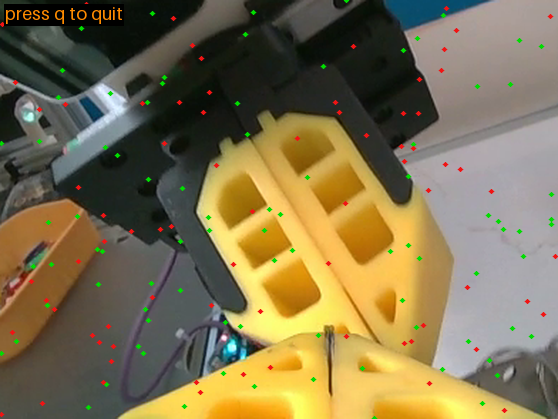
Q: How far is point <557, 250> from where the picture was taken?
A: The distance from the camera to point <557, 250> comes out to 491 millimeters.
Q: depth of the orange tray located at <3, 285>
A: From where the picture was taken, the orange tray located at <3, 285> is about 827 millimeters away.
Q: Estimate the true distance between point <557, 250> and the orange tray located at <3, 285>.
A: Point <557, 250> and the orange tray located at <3, 285> are 723 millimeters apart.
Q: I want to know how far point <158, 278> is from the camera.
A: Relative to the camera, point <158, 278> sits at a depth of 703 millimeters.
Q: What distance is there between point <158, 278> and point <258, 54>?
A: A string stretched from point <158, 278> to point <258, 54> would measure 597 millimeters.
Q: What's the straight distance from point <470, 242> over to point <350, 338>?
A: The straight-line distance between point <470, 242> and point <350, 338> is 488 millimeters.
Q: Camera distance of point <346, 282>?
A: Seen from the camera, point <346, 282> lies at a depth of 117 millimeters.
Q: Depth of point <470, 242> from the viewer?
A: Relative to the camera, point <470, 242> sits at a depth of 544 millimeters.
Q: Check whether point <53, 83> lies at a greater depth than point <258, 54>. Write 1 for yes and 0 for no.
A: 0
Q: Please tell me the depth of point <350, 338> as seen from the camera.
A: In this image, the depth of point <350, 338> is roughly 89 millimeters.
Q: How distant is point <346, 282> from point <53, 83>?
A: Taking depth into account, point <53, 83> and point <346, 282> are 71 millimeters apart.
